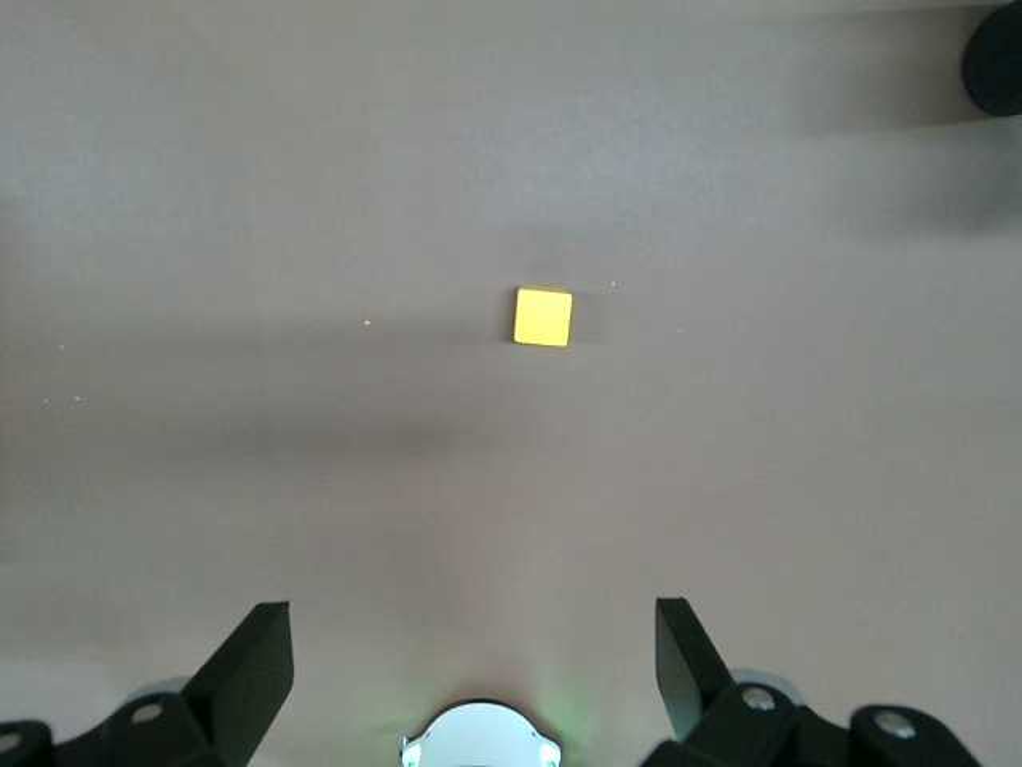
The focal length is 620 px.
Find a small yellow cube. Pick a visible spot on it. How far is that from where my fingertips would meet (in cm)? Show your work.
Where the fingertips would meet: pixel (474, 611), depth ≈ 16.4 cm
Small yellow cube: pixel (545, 307), depth ≈ 57.4 cm
Ahead = object depth - fingertip depth = 57.4 - 16.4 = 41.0 cm
Right of the fingertips ≈ 3.9 cm
Down from the fingertips ≈ -13.2 cm
Total distance = √(ahead² + right² + down²) = √(41.0² + 3.9² + (-13.2)²) = 43.2 cm
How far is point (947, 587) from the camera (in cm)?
69.8
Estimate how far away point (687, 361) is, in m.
0.631
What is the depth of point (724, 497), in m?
0.669
